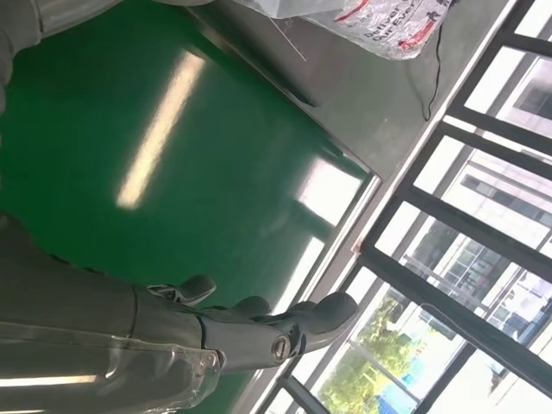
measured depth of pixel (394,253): 2.55 m
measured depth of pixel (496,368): 2.13 m
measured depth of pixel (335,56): 0.32 m
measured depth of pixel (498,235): 2.29 m
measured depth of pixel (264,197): 0.42 m
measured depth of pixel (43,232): 0.25 m
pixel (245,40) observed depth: 0.27 m
